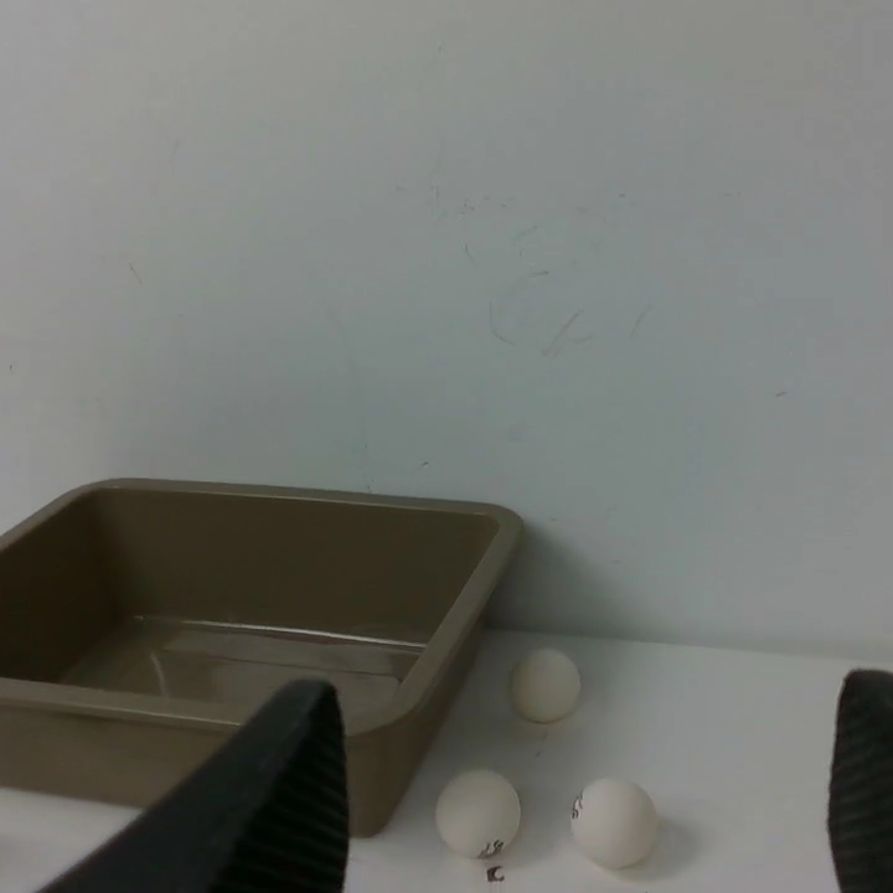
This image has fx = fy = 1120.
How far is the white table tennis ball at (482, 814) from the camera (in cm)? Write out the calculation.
Physical size ≈ 3.9 cm
Opposite edges: (435, 814), (520, 814)
Size in pixels = 520 - 435 = 85 px
Distance from the camera = focal length · physical size / size in pixels = 1120 · 3.9 / 85 = 51.4 cm
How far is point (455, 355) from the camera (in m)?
0.65
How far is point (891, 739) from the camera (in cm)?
9.8
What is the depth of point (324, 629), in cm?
72.1
